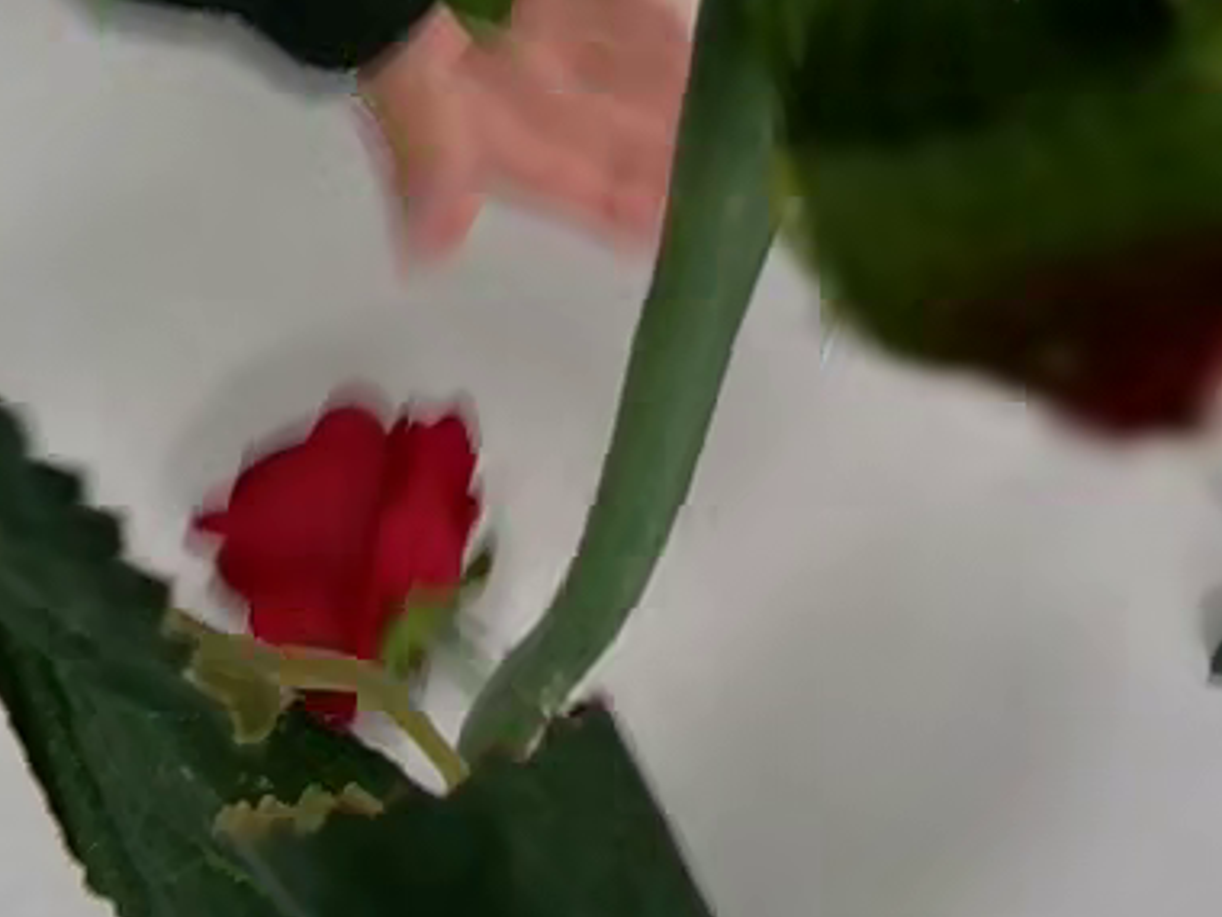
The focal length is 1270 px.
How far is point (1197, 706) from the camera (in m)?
0.501
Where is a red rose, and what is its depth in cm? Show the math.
Location: (339, 532)
Edge pixels: (249, 606), (475, 446)
Apparent span = sqrt((475 - 249)^2 + (606 - 446)^2) = 277 px
Physical span ≈ 7.5 cm
Depth = focal length * physical span / apparent span = 1270 * 7.5 / 277 = 34.4 cm
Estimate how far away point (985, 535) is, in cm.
49.3
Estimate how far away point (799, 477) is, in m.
0.468
